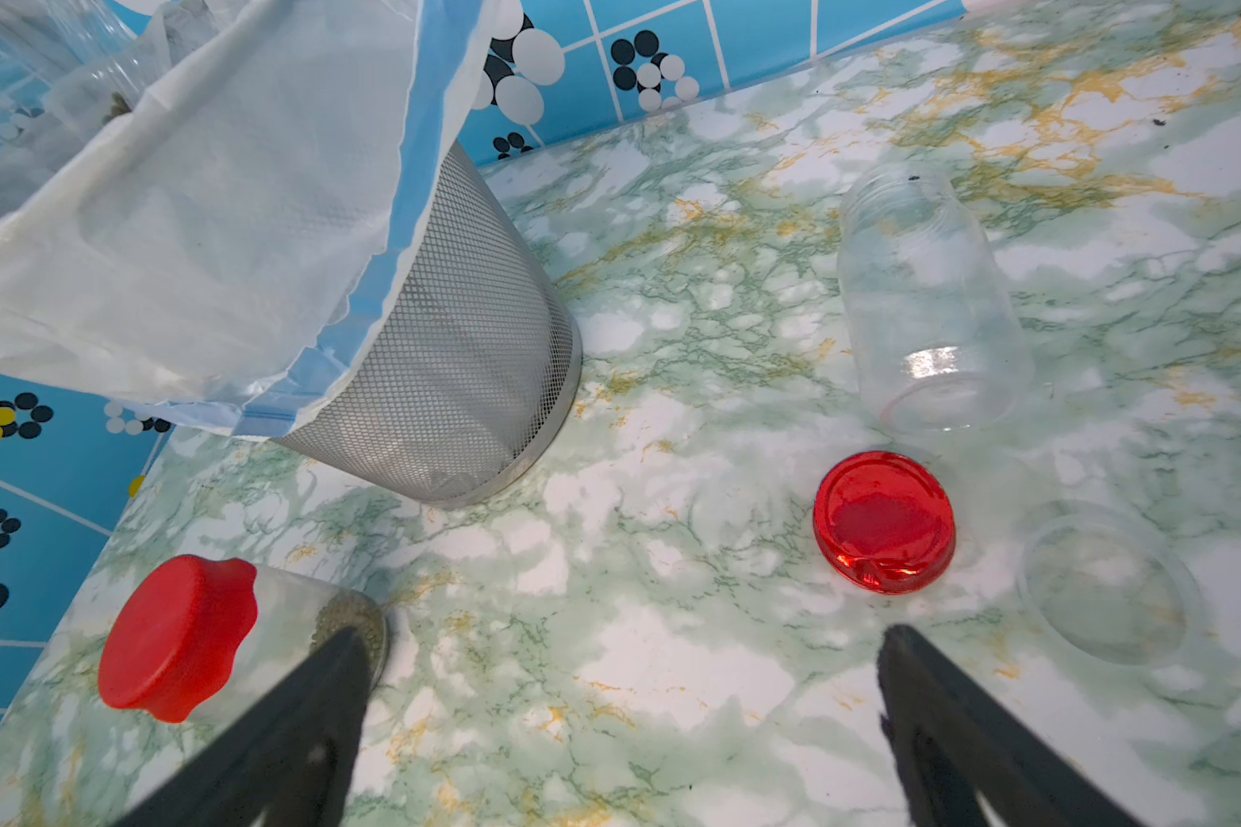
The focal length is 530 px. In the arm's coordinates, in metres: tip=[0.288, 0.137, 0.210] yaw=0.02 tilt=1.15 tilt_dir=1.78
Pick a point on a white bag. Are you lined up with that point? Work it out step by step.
White bag: pixel (191, 279)
Going straight down, the gripper lands at: (785, 737)
Gap right in the image ≈ -0.150 m
Gap up in the image ≈ 0.116 m
Image right, in the arm's axes = (cos(yaw), sin(yaw)) = (cos(0.02), sin(0.02)) = (1.000, 0.020)
Image up, in the arm's axes = (-sin(yaw), cos(yaw)) = (-0.020, 1.000)
Move = gap right × image right + gap up × image up = -0.150 × (1.000, 0.020) + 0.116 × (-0.020, 1.000) = (-0.152, 0.113) m
Target = tip + move = (0.288, 0.137) + (-0.152, 0.113) = (0.136, 0.250) m
Length of the move = √((-0.152)² + 0.113²) = 0.189 m
Lined up (within 0.02 m)? 0.189 ≥ 0.02, so no
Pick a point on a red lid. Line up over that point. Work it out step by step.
Red lid: pixel (186, 619)
Going straight down, the gripper lands at: (785, 737)
Gap right in the image ≈ -0.251 m
Gap up in the image ≈ 0.040 m
Image right, in the arm's axes = (cos(yaw), sin(yaw)) = (cos(0.02), sin(0.02)) = (1.000, 0.020)
Image up, in the arm's axes = (-sin(yaw), cos(yaw)) = (-0.020, 1.000)
Move = gap right × image right + gap up × image up = -0.251 × (1.000, 0.020) + 0.040 × (-0.020, 1.000) = (-0.252, 0.035) m
Target = tip + move = (0.288, 0.137) + (-0.252, 0.035) = (0.036, 0.172) m
Length of the move = √((-0.252)² + 0.035²) = 0.254 m
Lined up to begin with (within 0.02 m)? 0.254 ≥ 0.02, so no
